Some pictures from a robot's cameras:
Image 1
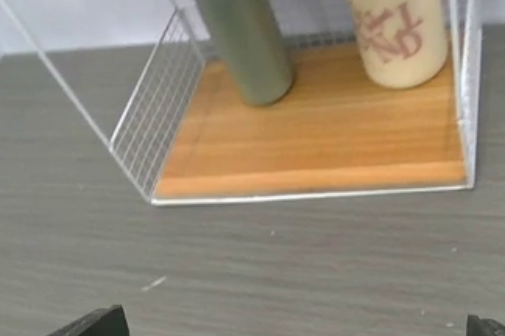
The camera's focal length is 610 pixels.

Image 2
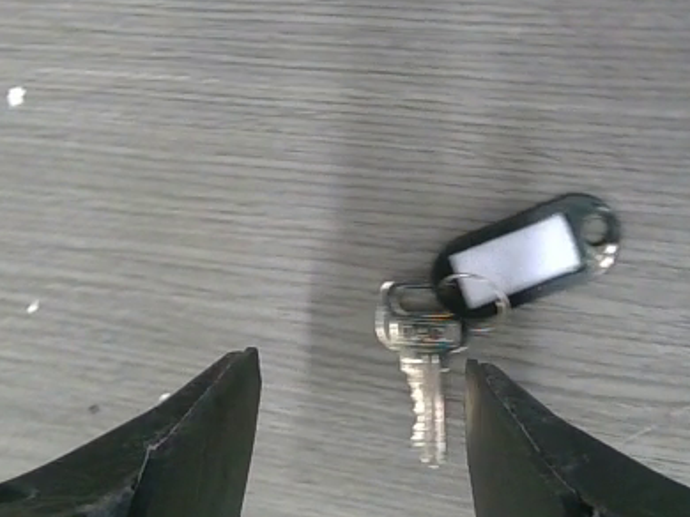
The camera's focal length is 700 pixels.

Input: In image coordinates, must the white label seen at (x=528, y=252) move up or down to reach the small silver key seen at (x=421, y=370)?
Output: down
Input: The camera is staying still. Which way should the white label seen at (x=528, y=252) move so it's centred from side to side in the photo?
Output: left
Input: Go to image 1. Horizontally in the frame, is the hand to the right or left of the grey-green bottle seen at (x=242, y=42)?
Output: right
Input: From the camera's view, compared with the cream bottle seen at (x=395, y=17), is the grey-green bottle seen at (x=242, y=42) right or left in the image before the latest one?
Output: left
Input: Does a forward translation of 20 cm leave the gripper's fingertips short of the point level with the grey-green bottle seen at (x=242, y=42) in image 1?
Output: yep
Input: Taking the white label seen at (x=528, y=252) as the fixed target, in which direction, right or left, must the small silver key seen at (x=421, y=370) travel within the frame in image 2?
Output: right
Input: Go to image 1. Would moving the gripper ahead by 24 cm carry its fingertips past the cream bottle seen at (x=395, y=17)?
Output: nope
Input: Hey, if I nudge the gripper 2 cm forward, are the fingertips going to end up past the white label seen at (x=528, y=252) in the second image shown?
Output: nope
